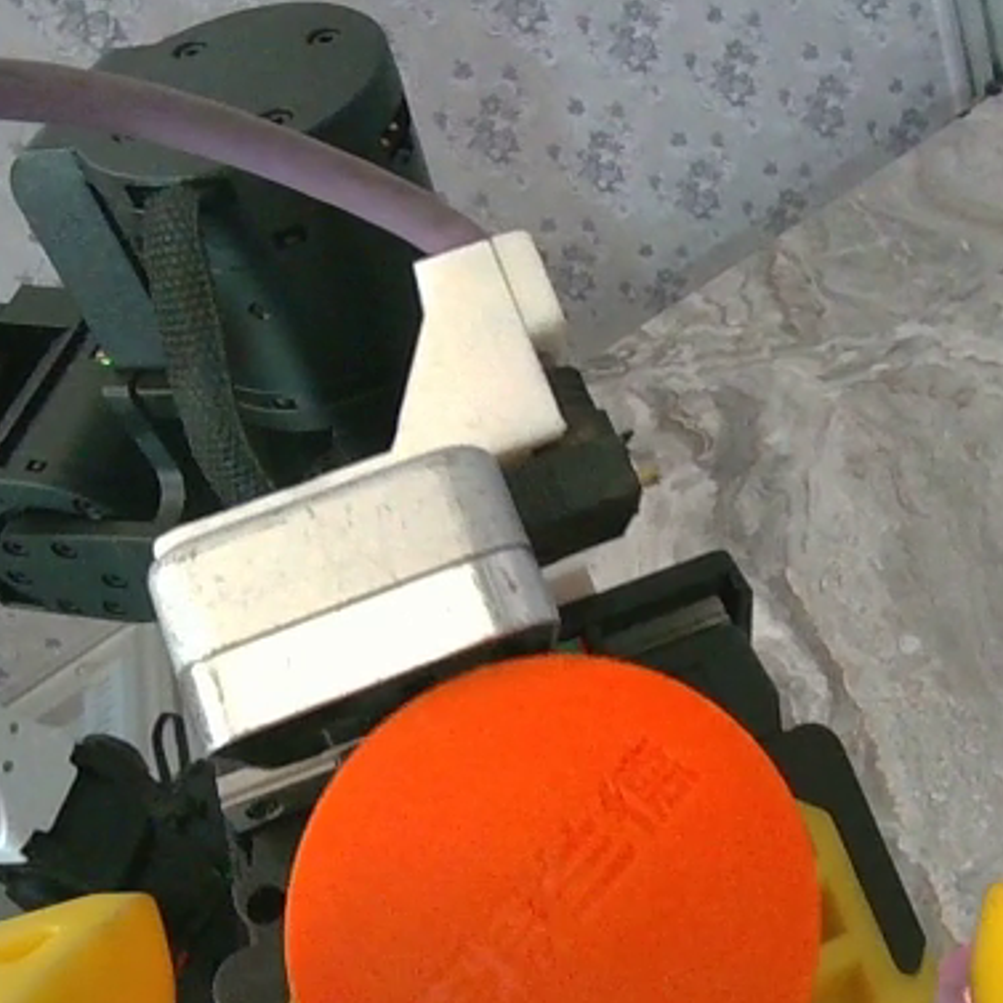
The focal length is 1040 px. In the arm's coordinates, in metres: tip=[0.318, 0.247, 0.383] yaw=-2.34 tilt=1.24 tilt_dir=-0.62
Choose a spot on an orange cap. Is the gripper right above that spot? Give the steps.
Orange cap: at (552, 916)
Spot straight below the gripper: (571, 937)
Error right in the image ≈ 0.000 m
Error up in the image ≈ 0.000 m
Image right, in the arm's axes = (cos(yaw), sin(yaw)) = (cos(-2.34), sin(-2.34)) = (-0.696, -0.718)
Image up, in the arm's axes = (-sin(yaw), cos(yaw)) = (0.718, -0.696)
Move = error right × image right + error up × image up = 0.000 × (-0.696, -0.718) + 0.000 × (0.718, -0.696) = (0.000, 0.000) m
Target = tip + move = (0.318, 0.247) + (0.000, 0.000) = (0.318, 0.247) m
Length of the move = √(0.000² + 0.000²) = 0.000 m
Lined up (within 0.02 m)? 0.000 < 0.02, so yes
